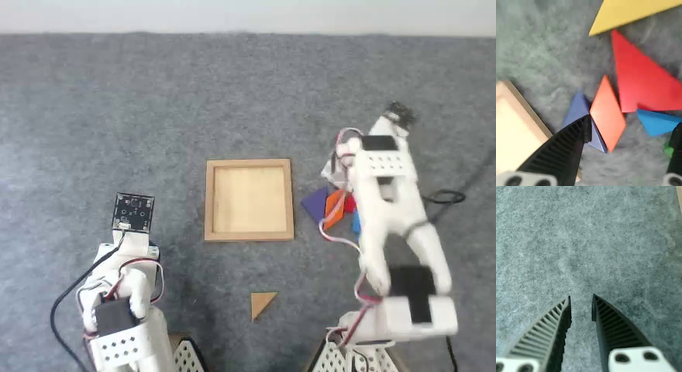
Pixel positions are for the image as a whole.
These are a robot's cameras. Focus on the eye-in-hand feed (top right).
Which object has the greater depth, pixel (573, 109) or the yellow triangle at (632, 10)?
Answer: pixel (573, 109)
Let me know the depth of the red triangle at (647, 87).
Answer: 14.5 centimetres
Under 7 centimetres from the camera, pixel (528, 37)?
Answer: no
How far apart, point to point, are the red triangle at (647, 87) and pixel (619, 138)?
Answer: 5.7 centimetres
